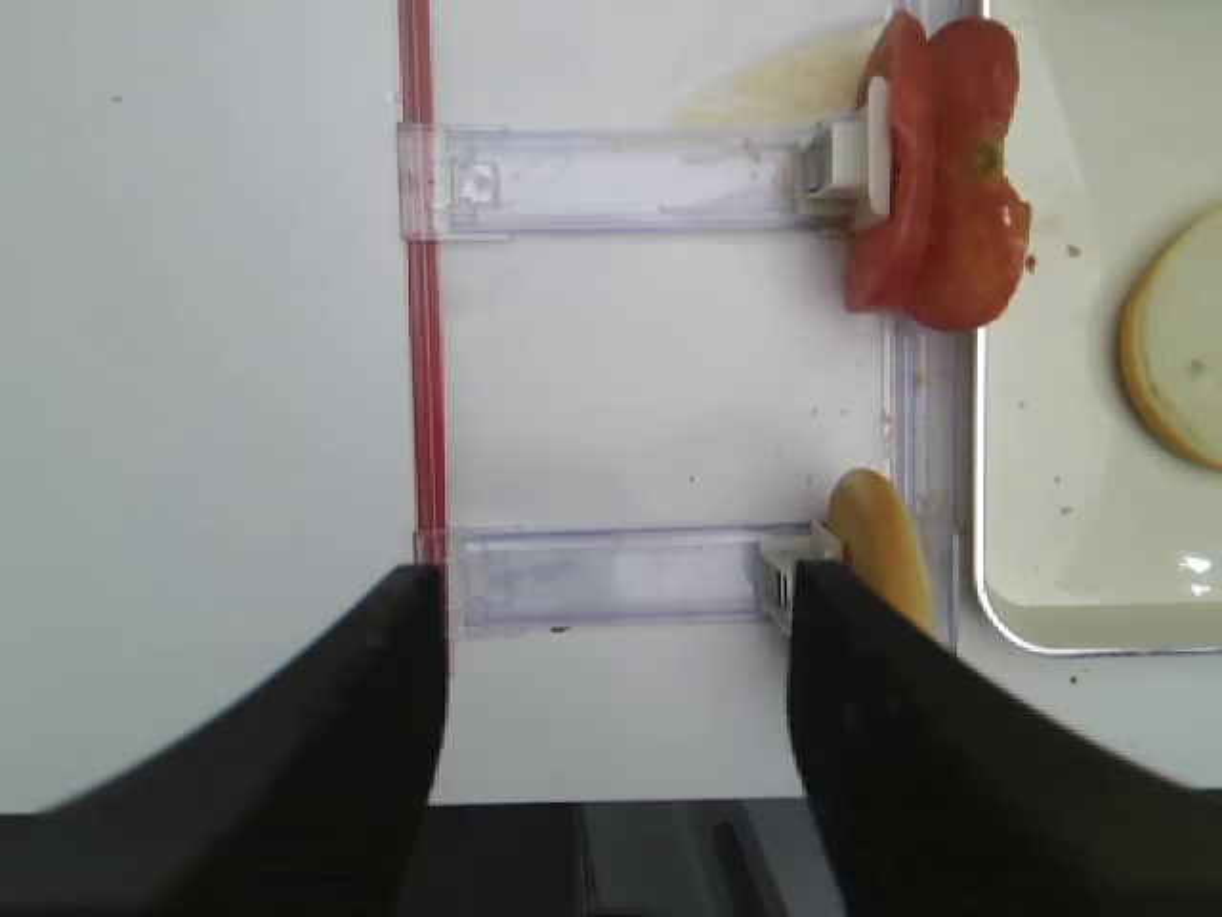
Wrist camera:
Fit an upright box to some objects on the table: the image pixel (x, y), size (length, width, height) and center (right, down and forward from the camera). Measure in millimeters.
- clear plastic rail: [457, 182], [152, 37, 49], [6, -93, 293] mm

